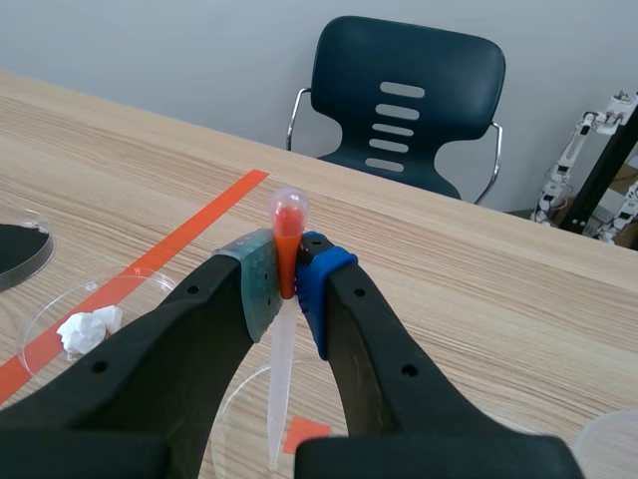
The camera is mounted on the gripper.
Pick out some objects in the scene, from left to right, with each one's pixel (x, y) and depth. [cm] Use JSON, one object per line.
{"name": "clear petri dish", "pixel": [27, 244], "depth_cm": 28.5}
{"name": "clear petri dish", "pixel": [41, 352], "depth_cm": 22.3}
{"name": "crumpled white tissue", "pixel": [81, 332], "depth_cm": 22.2}
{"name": "clear petri dish", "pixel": [238, 438], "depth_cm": 19.8}
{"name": "dark blue plastic chair", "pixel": [397, 93], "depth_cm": 95.7}
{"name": "clear petri dish", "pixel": [607, 447], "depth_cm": 12.7}

